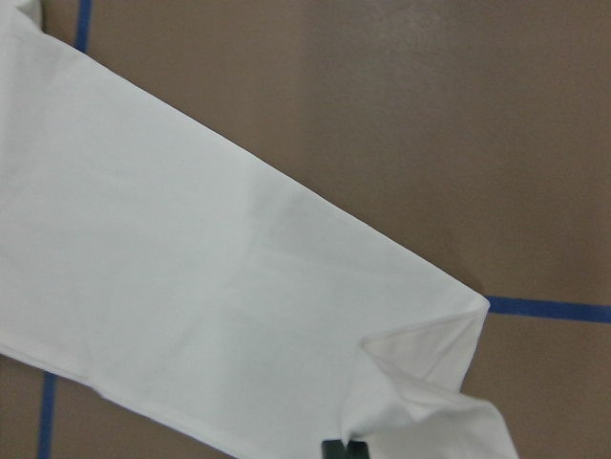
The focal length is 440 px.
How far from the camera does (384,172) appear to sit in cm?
28.1

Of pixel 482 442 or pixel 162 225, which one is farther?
pixel 162 225

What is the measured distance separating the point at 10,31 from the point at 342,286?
311 mm

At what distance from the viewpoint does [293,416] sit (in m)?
0.279

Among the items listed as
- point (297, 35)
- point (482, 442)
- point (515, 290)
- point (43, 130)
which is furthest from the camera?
point (43, 130)

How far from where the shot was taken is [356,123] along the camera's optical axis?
0.286m

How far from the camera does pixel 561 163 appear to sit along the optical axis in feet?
0.872

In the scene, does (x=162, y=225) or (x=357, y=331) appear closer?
(x=357, y=331)

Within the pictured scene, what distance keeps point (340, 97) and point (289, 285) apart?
12.7 centimetres

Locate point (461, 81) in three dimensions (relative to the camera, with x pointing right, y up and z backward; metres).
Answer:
(0.097, 0.092, -0.278)

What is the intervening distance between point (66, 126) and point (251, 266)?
17.0cm

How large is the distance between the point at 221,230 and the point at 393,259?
11.4 cm

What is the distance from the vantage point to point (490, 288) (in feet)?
0.876

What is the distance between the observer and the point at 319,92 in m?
0.291

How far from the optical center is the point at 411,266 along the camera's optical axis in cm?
27.4

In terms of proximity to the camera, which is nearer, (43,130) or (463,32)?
(463,32)

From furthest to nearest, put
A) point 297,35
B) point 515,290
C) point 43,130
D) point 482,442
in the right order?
point 43,130
point 297,35
point 515,290
point 482,442

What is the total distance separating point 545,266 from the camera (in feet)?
0.864

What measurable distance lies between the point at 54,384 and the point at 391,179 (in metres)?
0.268

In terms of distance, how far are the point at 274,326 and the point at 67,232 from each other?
16.2 centimetres

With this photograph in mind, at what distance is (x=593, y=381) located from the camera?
25.5 cm

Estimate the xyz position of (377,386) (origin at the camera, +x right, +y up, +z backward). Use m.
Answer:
(0.026, -0.058, -0.161)

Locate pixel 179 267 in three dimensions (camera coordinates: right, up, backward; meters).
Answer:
(-0.086, -0.026, -0.297)
